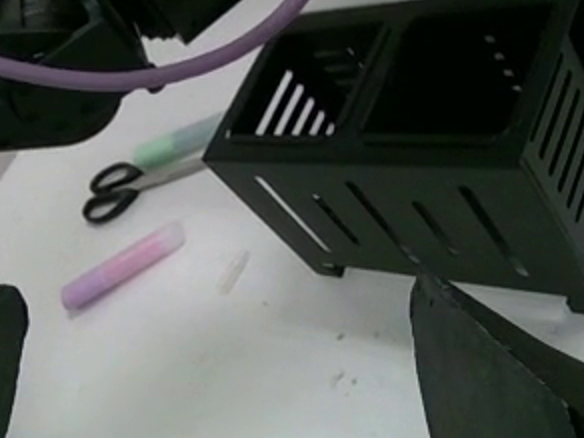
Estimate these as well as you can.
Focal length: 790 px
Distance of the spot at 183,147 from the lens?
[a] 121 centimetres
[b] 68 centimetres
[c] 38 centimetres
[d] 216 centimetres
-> [b]
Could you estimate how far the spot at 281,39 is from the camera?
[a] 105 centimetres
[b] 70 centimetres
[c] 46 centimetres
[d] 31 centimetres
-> [c]
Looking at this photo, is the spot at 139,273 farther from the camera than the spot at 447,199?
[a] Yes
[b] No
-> [a]
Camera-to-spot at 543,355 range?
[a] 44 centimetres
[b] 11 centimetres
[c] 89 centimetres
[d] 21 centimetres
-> [b]
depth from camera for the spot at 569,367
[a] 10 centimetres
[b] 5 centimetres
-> [a]
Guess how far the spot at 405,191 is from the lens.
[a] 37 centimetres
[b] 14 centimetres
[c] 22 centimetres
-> [a]
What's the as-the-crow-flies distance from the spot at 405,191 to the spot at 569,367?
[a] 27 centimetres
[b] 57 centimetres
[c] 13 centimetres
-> [a]
